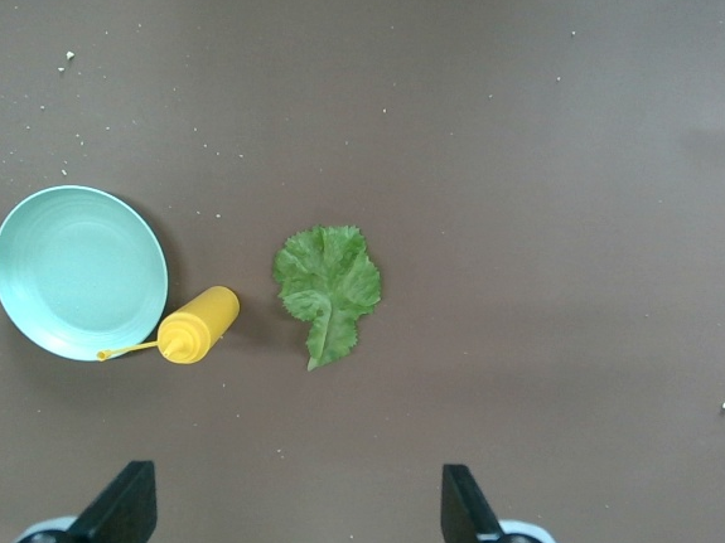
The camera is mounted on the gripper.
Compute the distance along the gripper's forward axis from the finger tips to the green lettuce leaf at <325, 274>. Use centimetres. 39.1 cm.
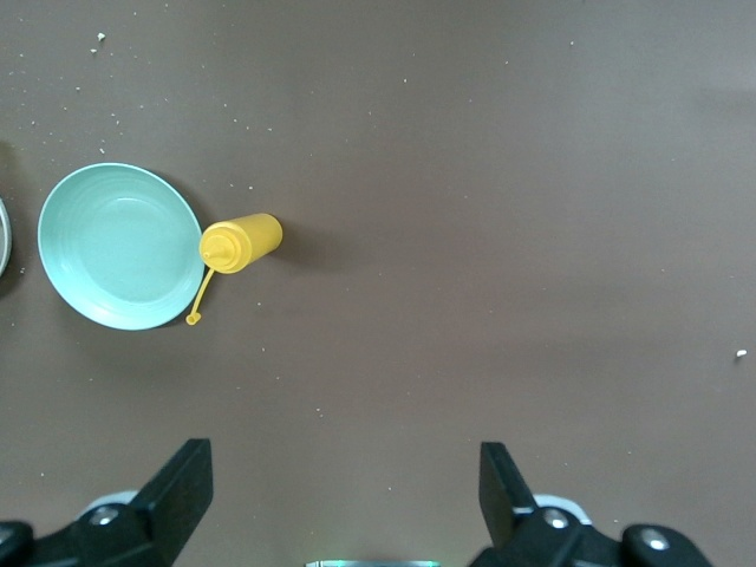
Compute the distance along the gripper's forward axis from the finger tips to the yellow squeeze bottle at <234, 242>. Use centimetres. 25.2 cm.
